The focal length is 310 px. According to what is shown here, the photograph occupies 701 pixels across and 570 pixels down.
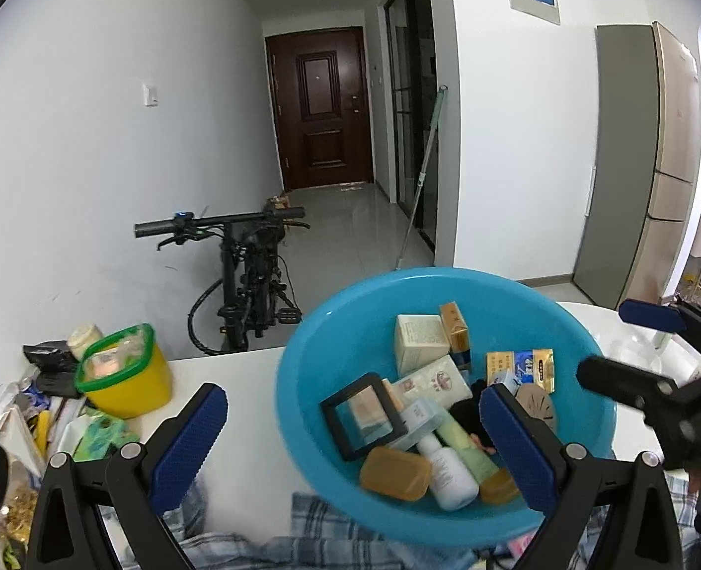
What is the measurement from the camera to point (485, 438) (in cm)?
25.7

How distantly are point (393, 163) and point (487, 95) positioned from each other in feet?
6.40

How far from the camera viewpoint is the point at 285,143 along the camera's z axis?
142.43 inches

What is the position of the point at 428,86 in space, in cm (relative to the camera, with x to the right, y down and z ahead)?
(57.6, -149.4, 188.6)

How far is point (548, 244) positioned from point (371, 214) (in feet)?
5.97

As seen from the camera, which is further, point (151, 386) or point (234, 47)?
point (234, 47)

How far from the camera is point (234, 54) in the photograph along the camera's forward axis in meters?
1.75

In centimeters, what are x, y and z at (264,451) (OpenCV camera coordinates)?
(-9.8, 18.8, 29.8)

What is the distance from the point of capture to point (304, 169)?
382.2 centimetres

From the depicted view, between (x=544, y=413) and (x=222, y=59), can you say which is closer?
(x=544, y=413)

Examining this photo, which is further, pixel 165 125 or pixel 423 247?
pixel 423 247

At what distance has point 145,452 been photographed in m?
0.06

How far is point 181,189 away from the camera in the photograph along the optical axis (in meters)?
1.15

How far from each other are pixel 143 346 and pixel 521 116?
1.67 meters

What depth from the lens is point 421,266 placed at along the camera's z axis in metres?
2.09

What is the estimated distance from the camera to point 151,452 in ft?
0.20

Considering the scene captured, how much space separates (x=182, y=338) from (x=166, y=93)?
1.03m

